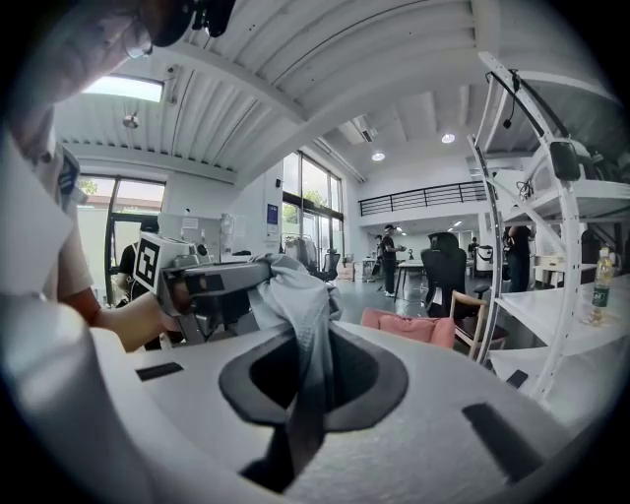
1. How far off is pixel [442, 251] from whoever took this picture?
About 110 centimetres.
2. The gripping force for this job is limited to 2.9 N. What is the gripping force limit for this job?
The gripping force limit for this job is 2.9 N.
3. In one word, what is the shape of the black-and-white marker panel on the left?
Square
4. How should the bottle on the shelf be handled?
It should be grasped gently around its body and kept upright.
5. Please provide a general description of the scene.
A fisheye view shows a bright indoor workspace with a high white ceiling, large windows and a railed upper level. In the foreground, a gripping device holds a piece of grey fabric above a pale surface. People, chairs, tables and white shelving are visible in the background.
